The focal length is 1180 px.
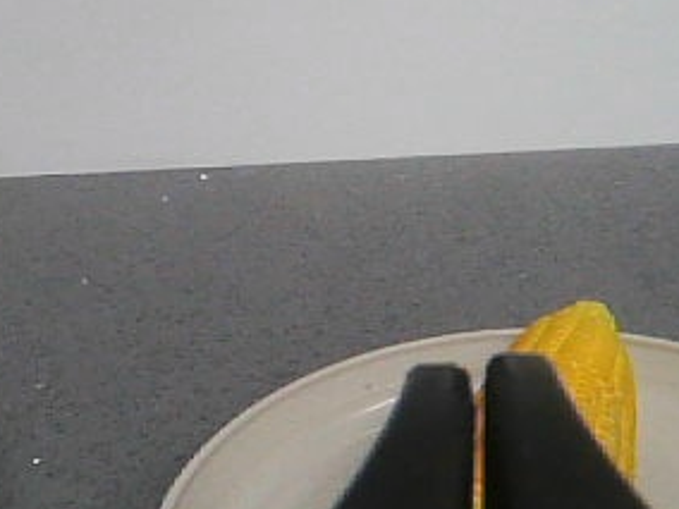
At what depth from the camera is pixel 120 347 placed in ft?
1.496

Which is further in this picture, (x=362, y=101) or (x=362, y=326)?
(x=362, y=101)

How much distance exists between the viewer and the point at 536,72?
65.0 centimetres

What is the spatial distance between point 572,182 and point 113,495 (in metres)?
0.281

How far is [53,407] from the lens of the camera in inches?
16.49

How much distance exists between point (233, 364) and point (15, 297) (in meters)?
0.119

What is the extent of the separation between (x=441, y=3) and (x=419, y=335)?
254 millimetres

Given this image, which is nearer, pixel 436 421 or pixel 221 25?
pixel 436 421

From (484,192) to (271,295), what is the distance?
124mm

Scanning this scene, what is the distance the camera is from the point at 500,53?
2.118 feet

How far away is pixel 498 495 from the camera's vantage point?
0.097 m

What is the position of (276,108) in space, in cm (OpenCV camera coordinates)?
(-3.5, -8.1, 65.7)

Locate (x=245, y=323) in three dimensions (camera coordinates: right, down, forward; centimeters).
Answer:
(-3.6, 2.6, 46.7)

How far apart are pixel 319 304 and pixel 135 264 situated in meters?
0.097

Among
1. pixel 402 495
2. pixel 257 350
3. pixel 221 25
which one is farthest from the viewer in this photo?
pixel 221 25

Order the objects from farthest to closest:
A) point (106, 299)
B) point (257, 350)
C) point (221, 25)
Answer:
1. point (221, 25)
2. point (106, 299)
3. point (257, 350)

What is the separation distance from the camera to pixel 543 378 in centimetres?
11.0

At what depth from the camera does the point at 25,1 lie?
63.9 centimetres

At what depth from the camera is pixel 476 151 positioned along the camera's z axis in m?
0.660

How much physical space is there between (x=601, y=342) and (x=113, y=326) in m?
0.218

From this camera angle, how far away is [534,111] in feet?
2.154

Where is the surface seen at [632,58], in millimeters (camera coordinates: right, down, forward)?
(164, -110, 646)

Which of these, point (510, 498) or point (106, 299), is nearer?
point (510, 498)
